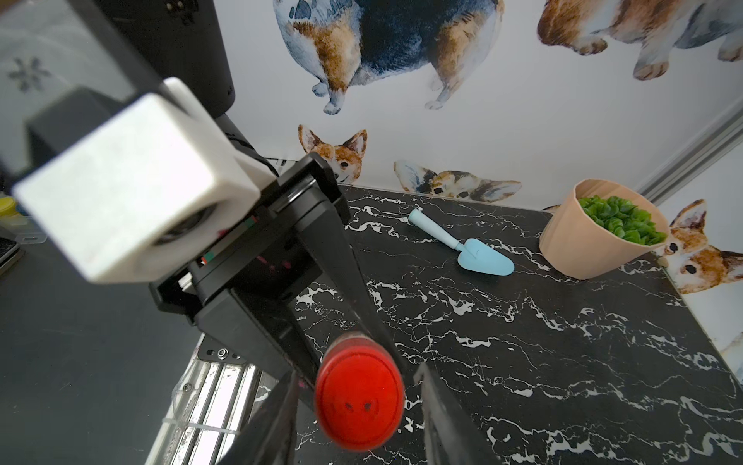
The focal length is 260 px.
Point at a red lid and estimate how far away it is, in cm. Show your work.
Pixel: (358, 397)
Edges: (315, 391), (404, 391)
Size in the image = 404 - 315 = 89 px
True size ~ 3.0 cm
Distance = focal length * true size / size in the image = 260 * 3.0 / 89 = 8.8 cm
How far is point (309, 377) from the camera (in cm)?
12.4
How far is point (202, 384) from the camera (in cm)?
33.5
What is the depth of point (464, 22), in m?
0.38
